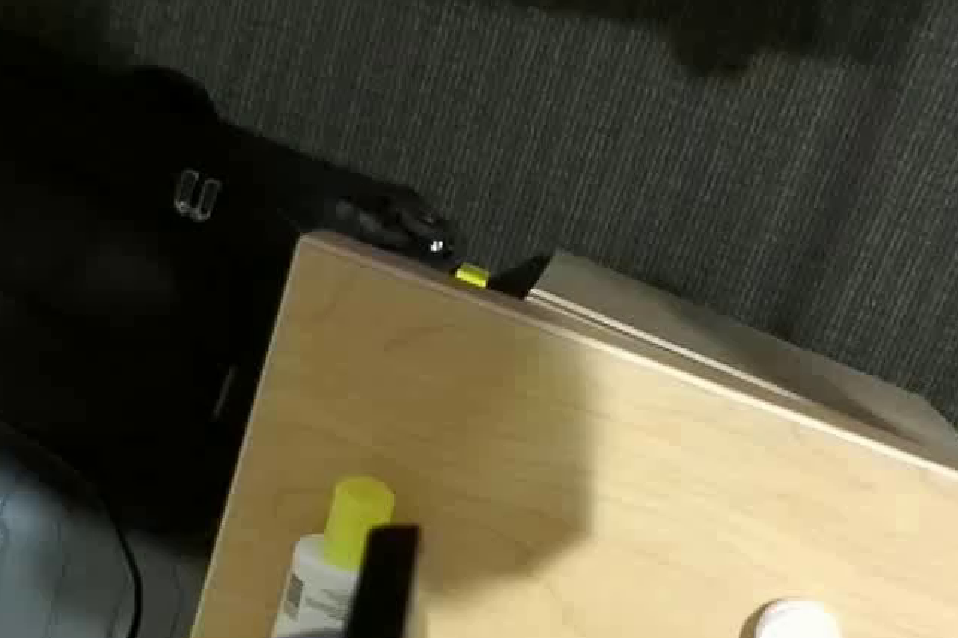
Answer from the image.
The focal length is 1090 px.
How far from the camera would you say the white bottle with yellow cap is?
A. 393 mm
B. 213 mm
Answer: A.
